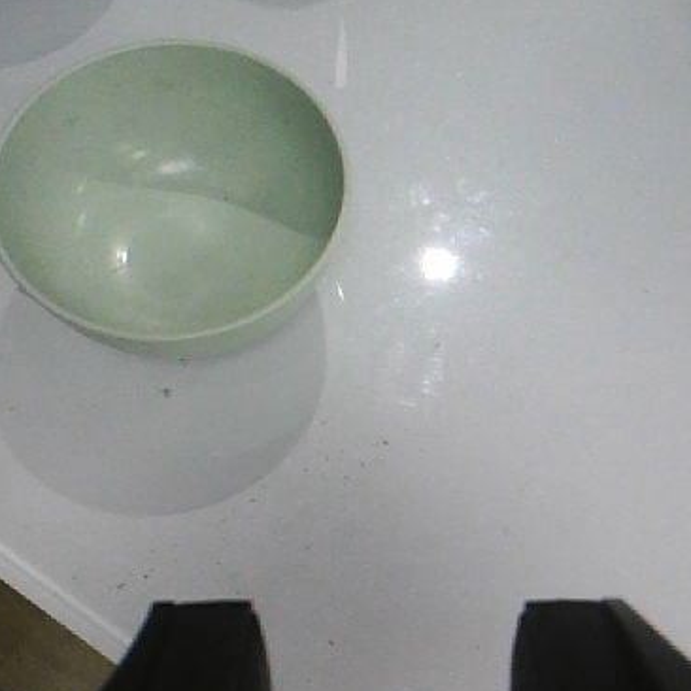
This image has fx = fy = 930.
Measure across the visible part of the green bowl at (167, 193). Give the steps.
Actual size ≈ 12.9 cm
Opposite edges: (10, 124), (322, 260)
Apparent size = √((322 - 10)² + (260 - 124)²) = 340 px
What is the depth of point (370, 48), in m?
0.458
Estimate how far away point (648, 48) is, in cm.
46.7
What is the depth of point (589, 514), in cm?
36.8
